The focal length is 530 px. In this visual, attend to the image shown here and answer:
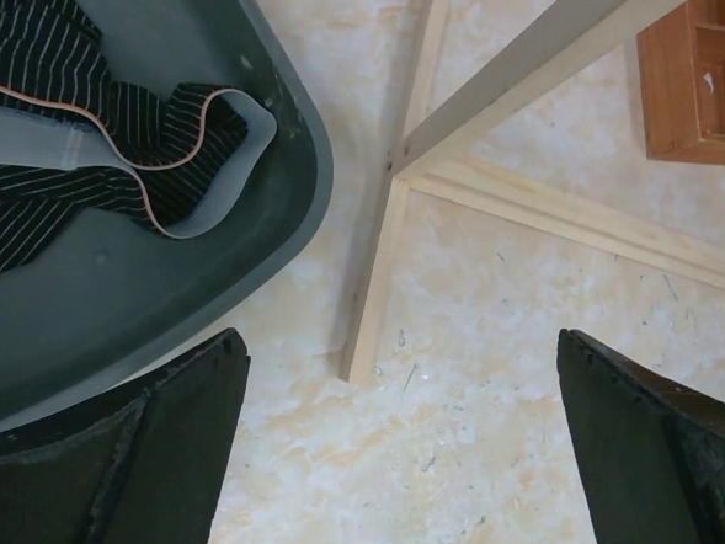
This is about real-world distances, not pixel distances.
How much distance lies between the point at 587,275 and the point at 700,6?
259mm

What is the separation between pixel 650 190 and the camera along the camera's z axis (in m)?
0.402

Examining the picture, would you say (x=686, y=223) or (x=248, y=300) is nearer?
(x=248, y=300)

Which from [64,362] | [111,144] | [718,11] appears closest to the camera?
[111,144]

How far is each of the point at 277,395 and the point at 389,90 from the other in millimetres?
207

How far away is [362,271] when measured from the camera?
1.103 ft

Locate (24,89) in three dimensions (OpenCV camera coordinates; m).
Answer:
(-0.142, -0.077, 0.233)

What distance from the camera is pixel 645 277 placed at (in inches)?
15.48

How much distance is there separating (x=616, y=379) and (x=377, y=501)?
25.3 centimetres

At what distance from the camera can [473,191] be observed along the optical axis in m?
0.346

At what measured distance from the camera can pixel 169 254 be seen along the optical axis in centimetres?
30.3

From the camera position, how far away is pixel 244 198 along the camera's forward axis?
0.315 metres

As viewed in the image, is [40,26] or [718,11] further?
[718,11]

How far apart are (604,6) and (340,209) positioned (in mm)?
213

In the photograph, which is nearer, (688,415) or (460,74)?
(688,415)

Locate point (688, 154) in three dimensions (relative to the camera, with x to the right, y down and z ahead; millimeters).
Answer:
(253, -91, 393)

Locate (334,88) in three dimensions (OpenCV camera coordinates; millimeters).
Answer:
(-17, -117, 342)

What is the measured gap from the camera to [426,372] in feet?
1.116

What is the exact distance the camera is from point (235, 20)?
27.9 cm

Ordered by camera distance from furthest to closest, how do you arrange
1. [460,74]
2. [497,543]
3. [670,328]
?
1. [670,328]
2. [460,74]
3. [497,543]

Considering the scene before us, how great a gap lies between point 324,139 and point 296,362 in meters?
0.132

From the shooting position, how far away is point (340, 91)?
0.343 metres

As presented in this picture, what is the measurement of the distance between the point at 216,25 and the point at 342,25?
0.087 metres
